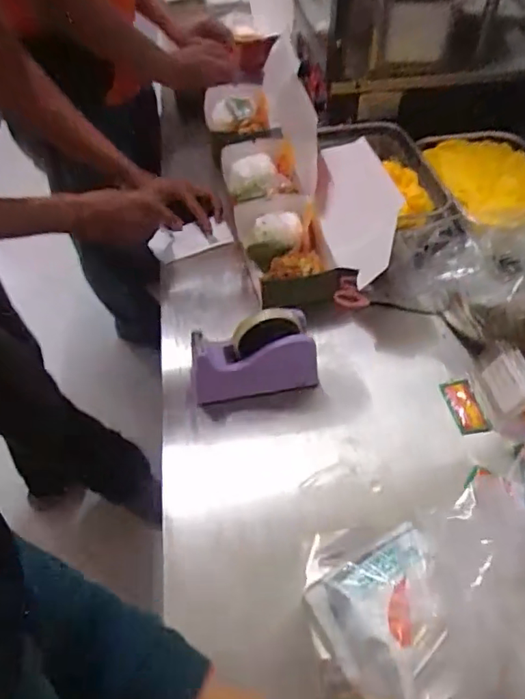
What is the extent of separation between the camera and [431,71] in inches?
39.05

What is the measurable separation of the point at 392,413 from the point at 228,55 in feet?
3.34

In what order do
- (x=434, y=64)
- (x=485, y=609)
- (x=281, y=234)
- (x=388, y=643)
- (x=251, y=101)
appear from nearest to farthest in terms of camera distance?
(x=388, y=643), (x=485, y=609), (x=281, y=234), (x=434, y=64), (x=251, y=101)

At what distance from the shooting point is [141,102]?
4.096ft

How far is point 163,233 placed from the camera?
2.944ft

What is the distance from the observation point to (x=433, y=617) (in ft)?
1.19

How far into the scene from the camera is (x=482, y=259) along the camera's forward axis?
706 millimetres

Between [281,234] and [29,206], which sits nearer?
[29,206]

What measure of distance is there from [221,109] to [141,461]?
0.83m

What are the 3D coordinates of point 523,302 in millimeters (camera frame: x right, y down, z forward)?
(294, -53, 601)

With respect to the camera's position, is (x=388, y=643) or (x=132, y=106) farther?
(x=132, y=106)

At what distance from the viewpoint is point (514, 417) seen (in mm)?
617

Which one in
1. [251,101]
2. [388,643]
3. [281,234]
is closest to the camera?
[388,643]

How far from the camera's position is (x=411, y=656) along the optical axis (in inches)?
13.85

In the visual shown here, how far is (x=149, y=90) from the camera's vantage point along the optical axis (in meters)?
1.21

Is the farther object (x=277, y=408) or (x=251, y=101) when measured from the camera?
(x=251, y=101)

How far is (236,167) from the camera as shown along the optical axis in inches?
38.64

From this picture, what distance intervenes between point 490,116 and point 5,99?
0.96m

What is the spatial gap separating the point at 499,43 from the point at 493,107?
12.3 centimetres

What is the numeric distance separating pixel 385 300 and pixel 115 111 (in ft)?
2.82

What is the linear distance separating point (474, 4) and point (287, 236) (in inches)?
21.23

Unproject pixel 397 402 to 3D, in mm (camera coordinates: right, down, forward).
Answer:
(174, 69, 684)

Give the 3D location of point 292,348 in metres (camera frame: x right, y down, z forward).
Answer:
(0.035, -0.001, 0.627)
